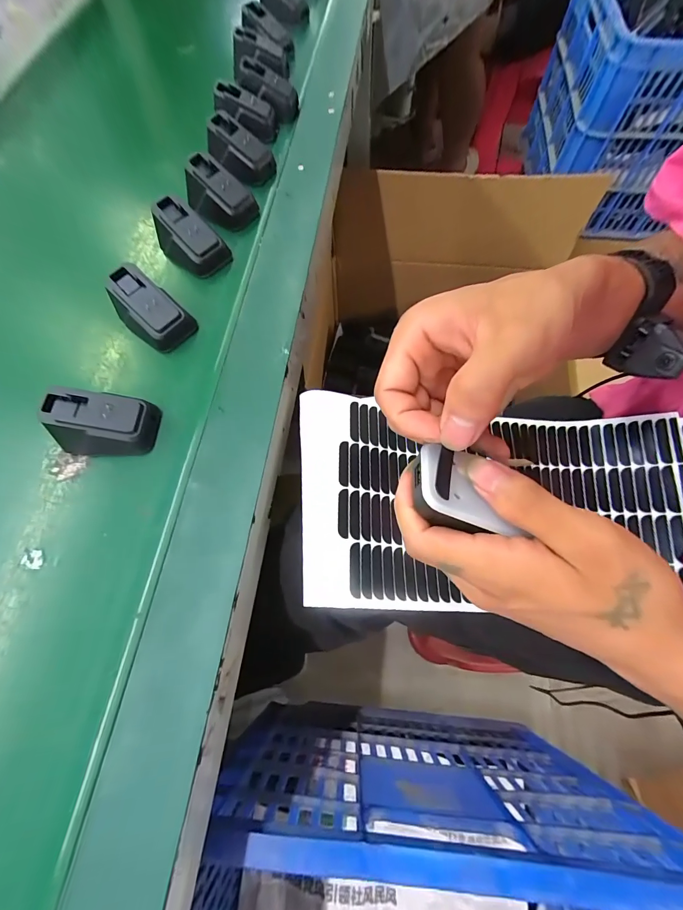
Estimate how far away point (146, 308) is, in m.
0.28
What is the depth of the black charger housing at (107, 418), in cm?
25.8
